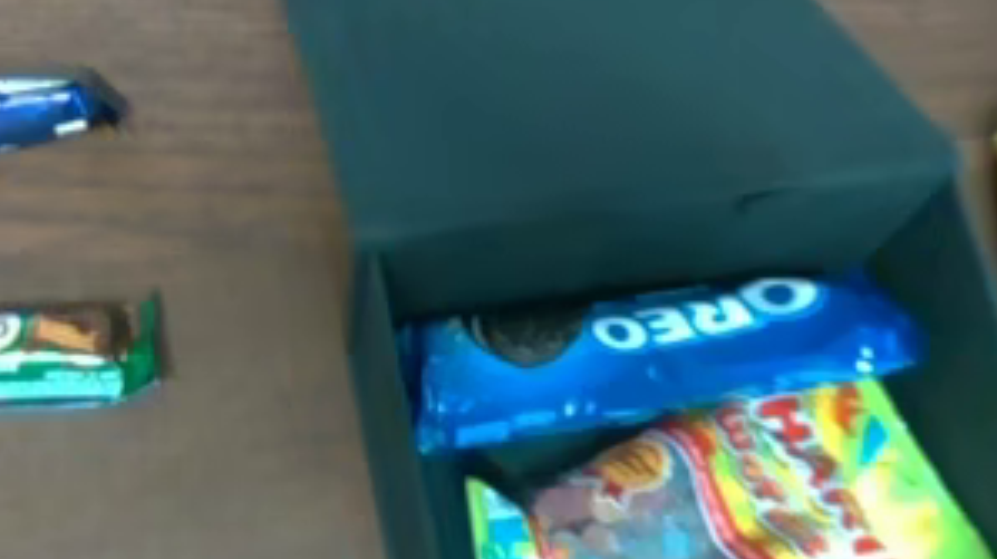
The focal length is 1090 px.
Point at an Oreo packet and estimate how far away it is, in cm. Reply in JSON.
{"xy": [526, 373], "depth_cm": 34.2}
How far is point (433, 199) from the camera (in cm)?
32.0
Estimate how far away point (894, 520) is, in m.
0.376
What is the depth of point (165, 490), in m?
0.357
